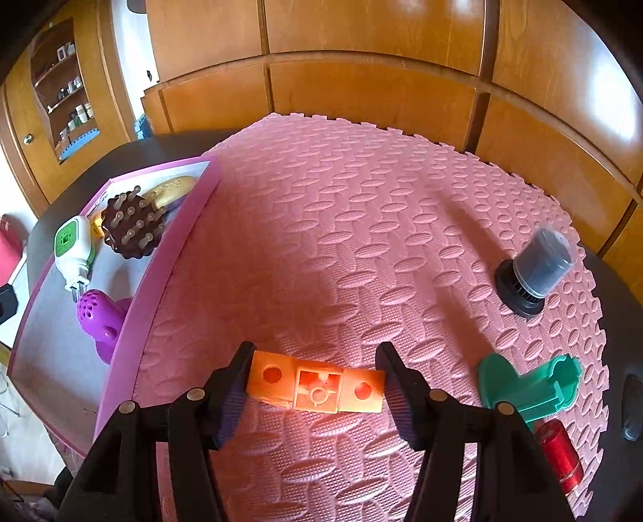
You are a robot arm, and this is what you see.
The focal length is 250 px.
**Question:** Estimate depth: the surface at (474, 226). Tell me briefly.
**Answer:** About 208 millimetres from the camera.

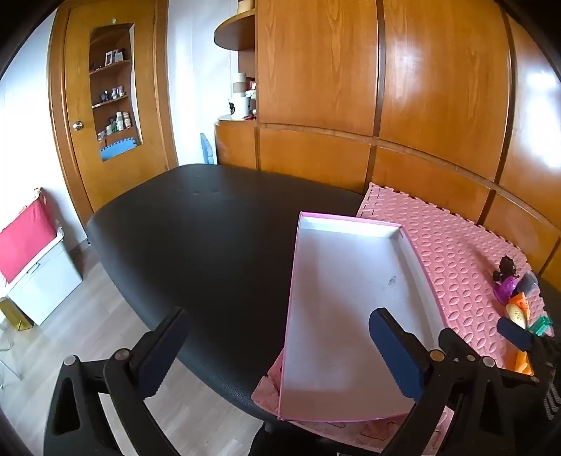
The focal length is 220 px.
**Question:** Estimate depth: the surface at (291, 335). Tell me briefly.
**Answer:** About 215 millimetres from the camera.

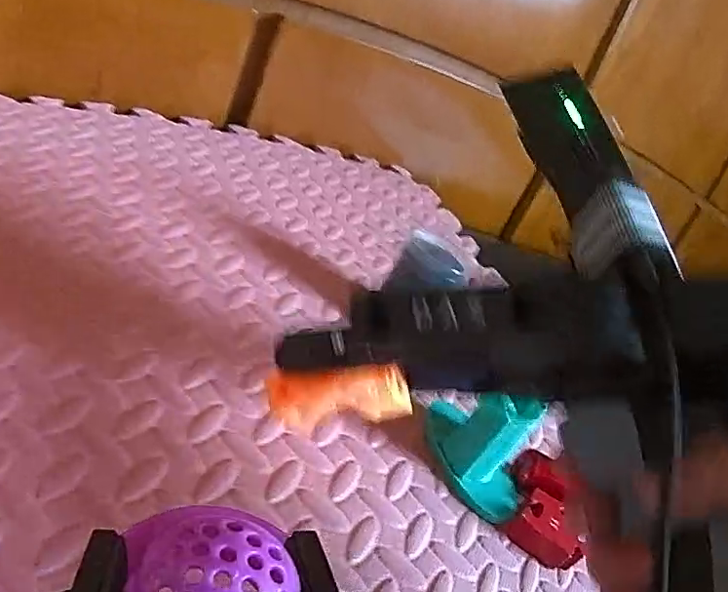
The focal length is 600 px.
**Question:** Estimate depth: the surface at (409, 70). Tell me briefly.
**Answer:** About 584 millimetres from the camera.

